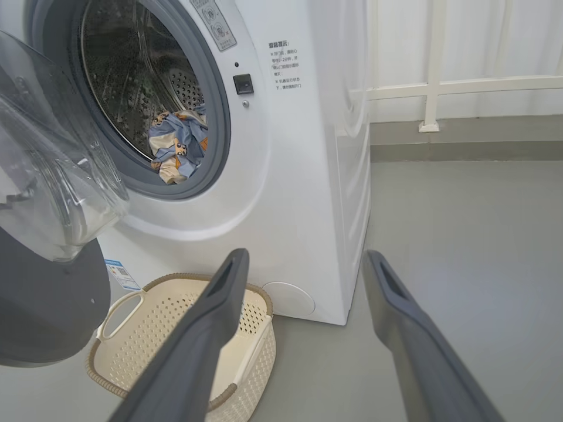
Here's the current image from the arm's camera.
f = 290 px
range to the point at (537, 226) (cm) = 63
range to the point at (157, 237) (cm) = 54
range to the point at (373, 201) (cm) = 86
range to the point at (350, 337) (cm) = 51
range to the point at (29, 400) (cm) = 55
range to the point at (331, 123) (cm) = 34
